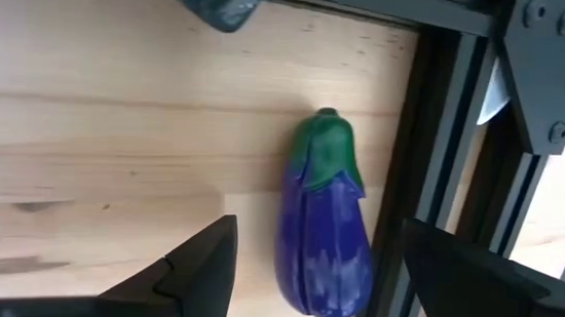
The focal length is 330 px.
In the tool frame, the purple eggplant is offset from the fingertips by 0.3 centimetres to the right, 0.3 centimetres down and 0.4 centimetres forward.
